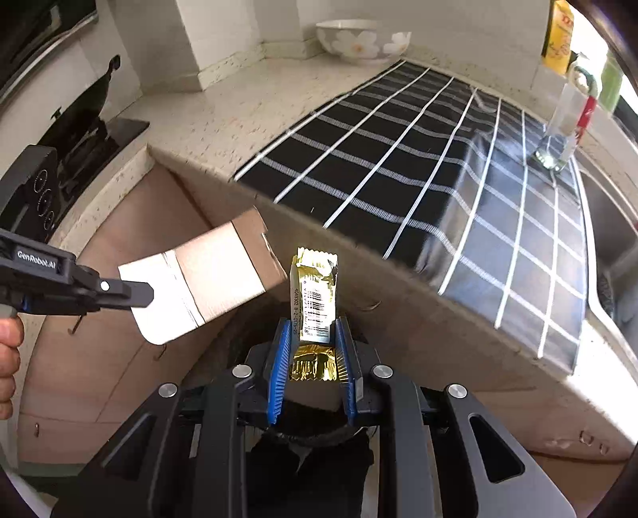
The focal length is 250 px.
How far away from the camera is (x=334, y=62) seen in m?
0.377

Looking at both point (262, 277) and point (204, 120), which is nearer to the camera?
point (262, 277)

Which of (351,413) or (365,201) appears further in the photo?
(365,201)

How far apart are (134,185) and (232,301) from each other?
0.347 meters

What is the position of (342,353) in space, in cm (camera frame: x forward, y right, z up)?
(9.5, 1.2, -3.5)

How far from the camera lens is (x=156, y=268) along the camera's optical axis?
0.165 metres

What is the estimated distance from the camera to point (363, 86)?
0.299m

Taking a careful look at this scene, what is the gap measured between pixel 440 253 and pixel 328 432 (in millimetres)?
320

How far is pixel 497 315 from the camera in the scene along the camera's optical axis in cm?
14.2

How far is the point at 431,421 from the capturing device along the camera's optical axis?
6.3cm

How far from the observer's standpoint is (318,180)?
0.214 meters

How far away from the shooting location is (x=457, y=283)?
158mm

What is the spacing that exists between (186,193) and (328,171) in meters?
0.386

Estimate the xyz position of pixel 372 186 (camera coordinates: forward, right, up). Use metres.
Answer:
(0.204, 0.052, 0.071)

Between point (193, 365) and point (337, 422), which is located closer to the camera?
point (337, 422)

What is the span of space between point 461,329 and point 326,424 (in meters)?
0.314

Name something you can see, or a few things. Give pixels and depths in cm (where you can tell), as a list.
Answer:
- black checked cloth (419,179): 19.9 cm
- sink (614,222)
- clear glass bottle (566,123)
- flowered bowl (363,40)
- yellow packet (558,36)
- gold foil wrapper (314,295): 12.5 cm

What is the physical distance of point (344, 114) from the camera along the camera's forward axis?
0.851 feet
